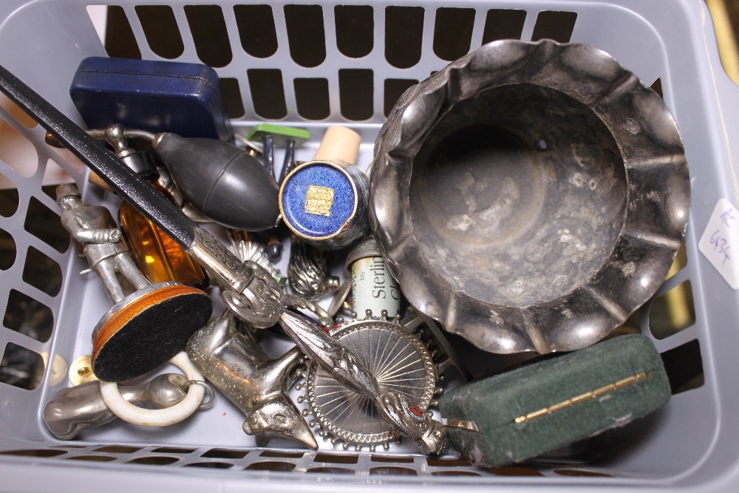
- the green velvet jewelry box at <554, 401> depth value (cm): 30
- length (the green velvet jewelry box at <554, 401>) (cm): 9
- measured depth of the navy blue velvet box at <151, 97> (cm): 37
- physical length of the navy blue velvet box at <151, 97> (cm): 8
